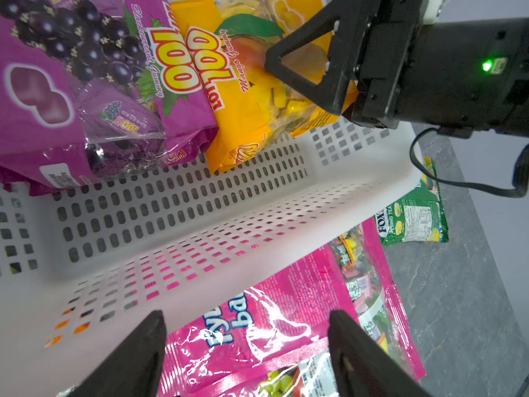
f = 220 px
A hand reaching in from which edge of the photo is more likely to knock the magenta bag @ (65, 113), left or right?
left
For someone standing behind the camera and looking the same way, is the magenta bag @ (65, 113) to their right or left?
left
